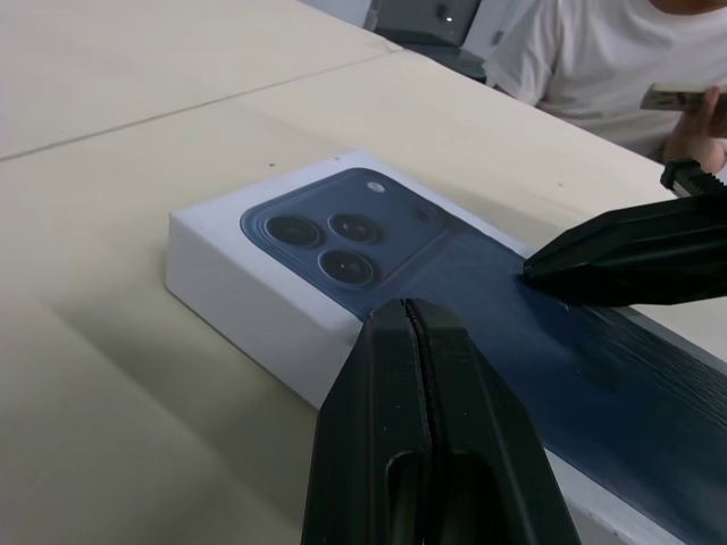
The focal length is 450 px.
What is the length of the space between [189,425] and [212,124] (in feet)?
0.548

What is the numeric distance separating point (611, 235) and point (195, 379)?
0.133 metres

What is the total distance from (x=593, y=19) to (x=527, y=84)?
15.0 centimetres

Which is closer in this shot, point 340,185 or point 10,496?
point 10,496

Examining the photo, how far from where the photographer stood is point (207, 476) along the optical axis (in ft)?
0.310

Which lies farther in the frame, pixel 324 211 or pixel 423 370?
pixel 324 211

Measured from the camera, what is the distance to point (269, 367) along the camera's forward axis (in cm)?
11.9

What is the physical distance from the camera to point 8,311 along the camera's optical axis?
0.109 meters

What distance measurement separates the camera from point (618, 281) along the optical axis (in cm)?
14.2

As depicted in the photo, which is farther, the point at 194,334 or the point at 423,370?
the point at 194,334

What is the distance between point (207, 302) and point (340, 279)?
38mm

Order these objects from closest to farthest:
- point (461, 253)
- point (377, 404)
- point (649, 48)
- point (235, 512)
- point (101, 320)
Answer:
point (377, 404), point (235, 512), point (101, 320), point (461, 253), point (649, 48)

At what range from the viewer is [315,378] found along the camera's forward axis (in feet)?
0.366

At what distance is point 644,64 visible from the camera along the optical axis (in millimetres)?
787

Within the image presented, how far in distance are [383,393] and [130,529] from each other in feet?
0.196

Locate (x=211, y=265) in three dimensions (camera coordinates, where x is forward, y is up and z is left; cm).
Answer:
(11.5, 0.3, 3.9)

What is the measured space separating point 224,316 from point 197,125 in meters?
0.136

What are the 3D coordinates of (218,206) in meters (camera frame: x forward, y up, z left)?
(0.125, 0.020, 0.041)

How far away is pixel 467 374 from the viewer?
6.8 cm

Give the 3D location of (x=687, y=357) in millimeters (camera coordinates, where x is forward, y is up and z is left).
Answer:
(146, -27, -108)

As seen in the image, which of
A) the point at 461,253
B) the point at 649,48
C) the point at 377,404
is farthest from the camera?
the point at 649,48

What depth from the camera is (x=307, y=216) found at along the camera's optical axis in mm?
135

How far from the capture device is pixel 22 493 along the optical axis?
82 mm
